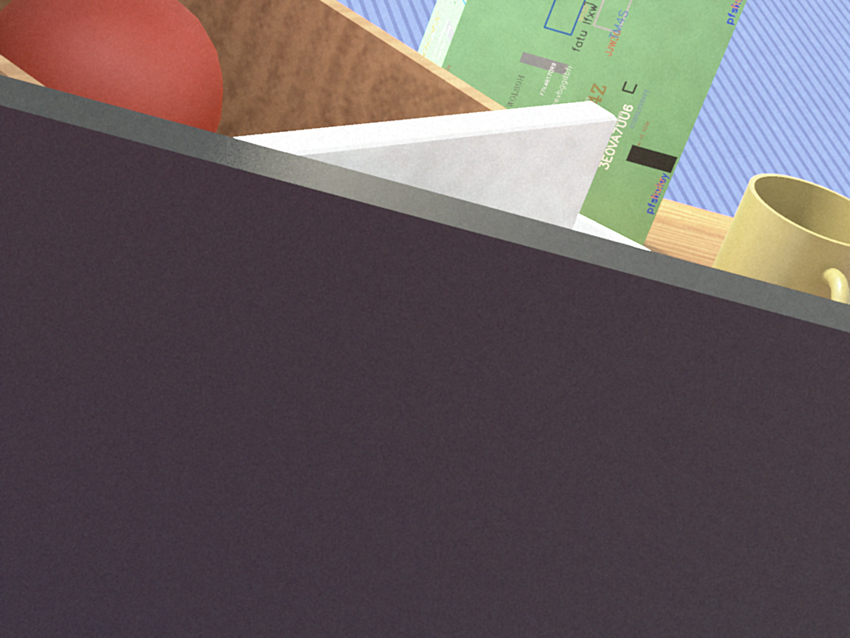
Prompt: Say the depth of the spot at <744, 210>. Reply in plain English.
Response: The spot at <744, 210> sits about 1.64 m away.

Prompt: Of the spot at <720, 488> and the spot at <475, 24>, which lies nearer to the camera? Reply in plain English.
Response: The spot at <720, 488>.

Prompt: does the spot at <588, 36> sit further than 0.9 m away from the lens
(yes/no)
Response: yes

